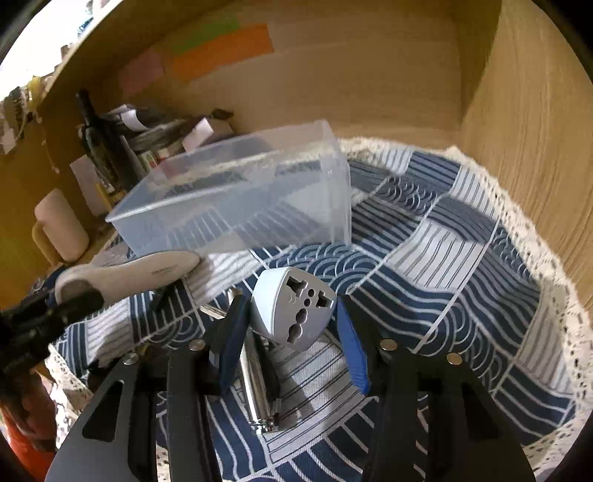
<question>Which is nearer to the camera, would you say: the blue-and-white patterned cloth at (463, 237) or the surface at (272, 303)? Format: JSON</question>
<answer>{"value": "surface at (272, 303)"}</answer>
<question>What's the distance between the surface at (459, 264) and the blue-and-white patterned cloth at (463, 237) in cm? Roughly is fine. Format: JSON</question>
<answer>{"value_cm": 4}</answer>
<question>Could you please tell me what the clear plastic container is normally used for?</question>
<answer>Storing or holding things</answer>
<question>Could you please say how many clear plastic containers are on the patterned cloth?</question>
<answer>There is one clear plastic container on the cloth.</answer>
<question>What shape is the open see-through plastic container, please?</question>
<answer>It is a rectangular box shape.</answer>
